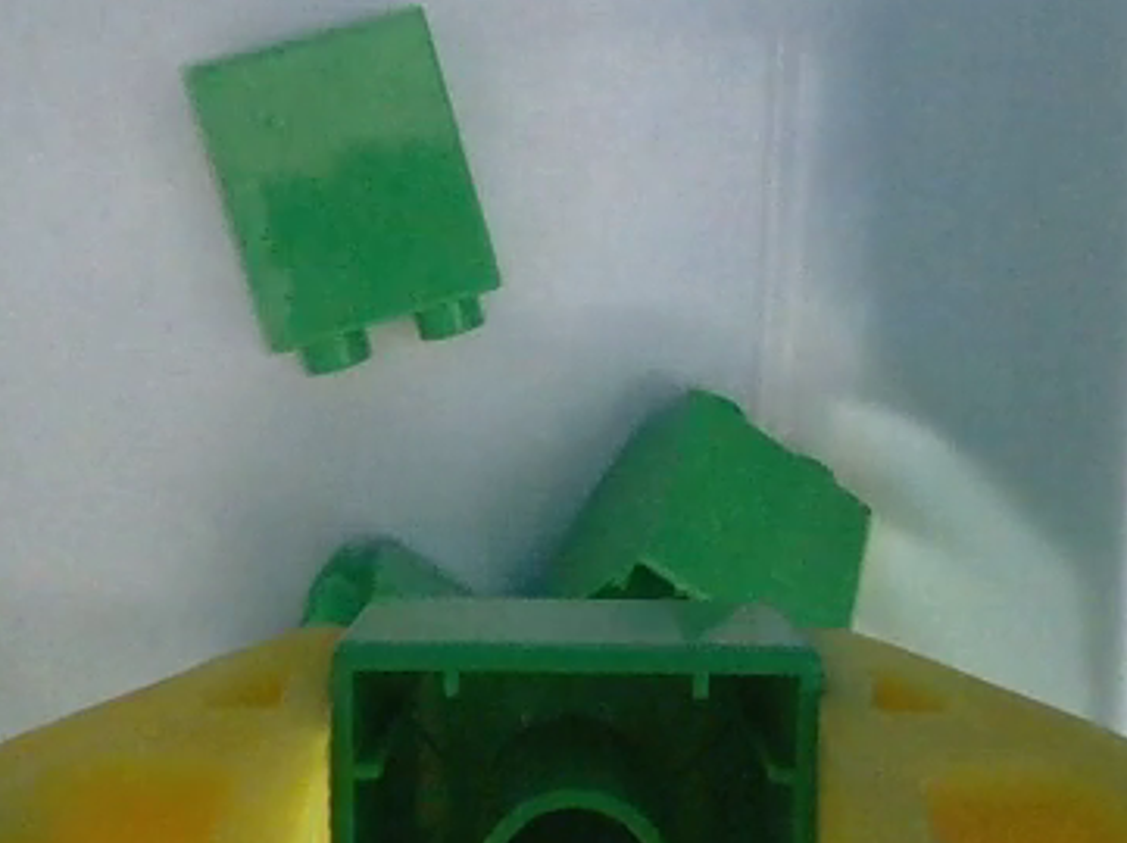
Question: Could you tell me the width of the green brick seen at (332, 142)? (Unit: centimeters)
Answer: 3.1 centimeters.

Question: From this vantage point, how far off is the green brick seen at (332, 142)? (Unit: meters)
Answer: 0.156 meters.

